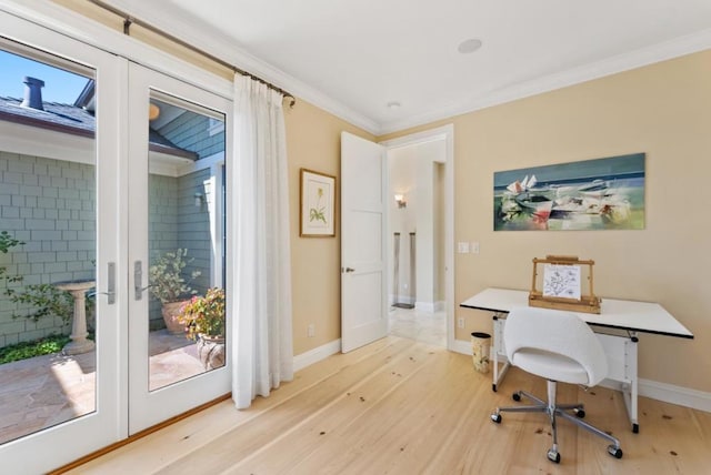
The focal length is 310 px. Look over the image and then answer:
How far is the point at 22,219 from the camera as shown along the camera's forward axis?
1632mm

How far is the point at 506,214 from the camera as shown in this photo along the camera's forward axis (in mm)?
3096

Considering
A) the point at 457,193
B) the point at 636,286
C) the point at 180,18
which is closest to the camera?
the point at 180,18

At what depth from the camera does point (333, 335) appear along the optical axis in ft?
11.1

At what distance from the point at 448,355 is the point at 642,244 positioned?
194cm

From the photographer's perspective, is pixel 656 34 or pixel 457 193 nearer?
pixel 656 34

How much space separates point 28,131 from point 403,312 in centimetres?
473

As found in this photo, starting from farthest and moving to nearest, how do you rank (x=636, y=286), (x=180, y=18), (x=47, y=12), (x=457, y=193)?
(x=457, y=193) > (x=636, y=286) > (x=180, y=18) > (x=47, y=12)

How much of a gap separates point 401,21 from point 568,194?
6.60ft

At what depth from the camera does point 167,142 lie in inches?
85.0

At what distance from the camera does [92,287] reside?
1.83 meters

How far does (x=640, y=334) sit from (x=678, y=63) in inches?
82.3

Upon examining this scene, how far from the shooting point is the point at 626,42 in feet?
7.71

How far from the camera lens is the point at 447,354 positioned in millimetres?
3346

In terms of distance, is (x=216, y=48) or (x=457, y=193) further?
(x=457, y=193)

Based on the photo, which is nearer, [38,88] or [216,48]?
[38,88]

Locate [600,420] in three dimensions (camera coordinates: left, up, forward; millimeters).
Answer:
(-1677, -1251, 2156)

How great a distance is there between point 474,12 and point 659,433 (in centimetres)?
293

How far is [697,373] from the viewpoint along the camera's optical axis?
2299 mm

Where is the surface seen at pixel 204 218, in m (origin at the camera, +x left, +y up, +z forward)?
(1.14, 0.15, 2.38)

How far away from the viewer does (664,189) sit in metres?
2.41

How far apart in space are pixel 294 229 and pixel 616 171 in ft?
9.09

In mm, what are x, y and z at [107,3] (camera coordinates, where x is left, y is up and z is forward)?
(1400, 1318, 1775)
